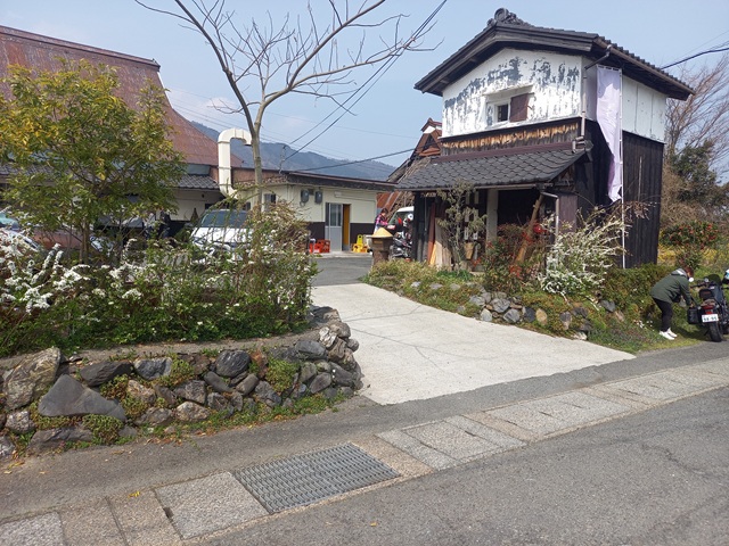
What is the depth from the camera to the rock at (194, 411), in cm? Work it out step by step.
Edges: (174, 411), (209, 411)
Physical size parallel to the image plane ~ 29.1 cm
Size in the image = 209 - 174 = 35 px
Focal length ~ 530 px
Depth = focal length * physical size / size in the image = 530 * 29.1 / 35 = 440.7 cm
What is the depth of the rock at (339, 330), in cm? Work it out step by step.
Edges: (333, 322), (349, 337)
Physical size parallel to the image plane ~ 22.0 cm
Size in the image = sqrt((349 - 333)**2 + (337 - 322)**2) = 22 px
Depth = focal length * physical size / size in the image = 530 * 22.0 / 22 = 530.0 cm
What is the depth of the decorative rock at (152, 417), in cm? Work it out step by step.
Edges: (137, 419), (172, 419)
Physical size parallel to the image plane ~ 27.7 cm
Size in the image = 172 - 137 = 35 px
Depth = focal length * physical size / size in the image = 530 * 27.7 / 35 = 419.5 cm
